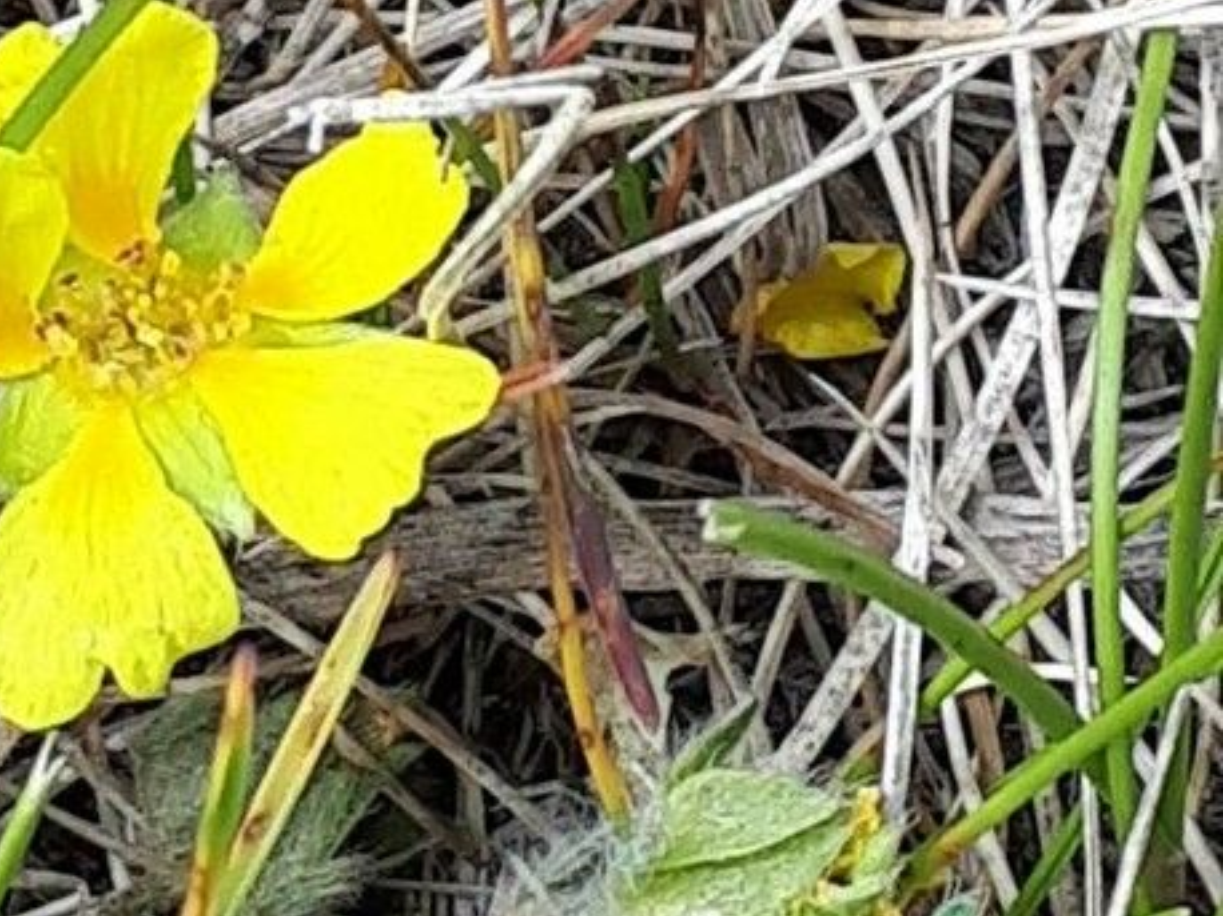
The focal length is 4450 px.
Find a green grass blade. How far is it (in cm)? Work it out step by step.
Location: (1114, 401)
Opposite edges: (1122, 834), (1146, 41)
Apparent size = sqrt((1146 - 1122)**2 + (834 - 41)**2) = 793 px
Actual size ~ 2.2 cm
Depth = focal length * actual size / apparent size = 4450 * 2.2 / 793 = 12.3 cm
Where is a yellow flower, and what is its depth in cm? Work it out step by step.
Location: (161, 359)
Opposite edges: (70, 717), (209, 28)
Apparent size = sqrt((209 - 70)**2 + (717 - 28)**2) = 703 px
Actual size ~ 1.8 cm
Depth = focal length * actual size / apparent size = 4450 * 1.8 / 703 = 11.4 cm
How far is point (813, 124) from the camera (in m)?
0.14
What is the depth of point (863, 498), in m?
0.13
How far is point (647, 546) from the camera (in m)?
0.13
